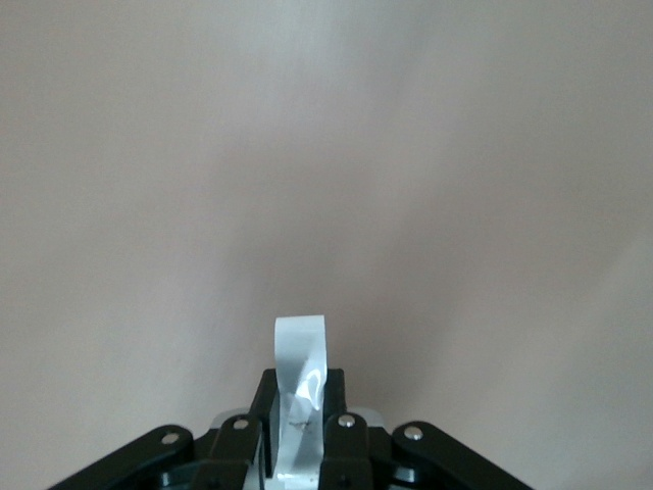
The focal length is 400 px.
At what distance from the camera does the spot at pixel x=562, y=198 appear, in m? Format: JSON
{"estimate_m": 0.38}
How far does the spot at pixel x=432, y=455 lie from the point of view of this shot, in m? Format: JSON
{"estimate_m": 0.10}
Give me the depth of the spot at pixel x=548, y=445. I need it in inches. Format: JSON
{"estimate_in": 19}
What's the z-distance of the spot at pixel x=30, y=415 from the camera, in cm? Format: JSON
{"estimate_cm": 40}
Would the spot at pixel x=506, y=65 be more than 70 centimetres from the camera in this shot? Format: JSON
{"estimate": false}
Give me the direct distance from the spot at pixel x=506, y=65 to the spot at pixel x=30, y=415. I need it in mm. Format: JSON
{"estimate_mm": 570}
